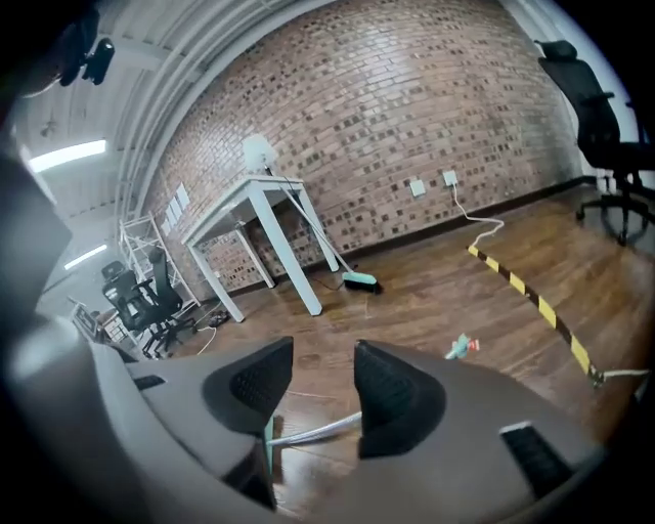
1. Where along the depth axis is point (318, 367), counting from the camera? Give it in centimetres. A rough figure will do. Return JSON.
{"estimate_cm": 48}
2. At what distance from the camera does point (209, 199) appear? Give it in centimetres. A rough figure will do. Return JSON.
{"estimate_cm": 130}
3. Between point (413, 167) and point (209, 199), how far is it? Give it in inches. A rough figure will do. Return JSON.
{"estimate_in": 72}
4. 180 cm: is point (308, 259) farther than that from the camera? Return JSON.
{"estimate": false}
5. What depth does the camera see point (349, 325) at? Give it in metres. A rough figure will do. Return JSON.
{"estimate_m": 0.61}
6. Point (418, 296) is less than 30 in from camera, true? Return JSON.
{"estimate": true}
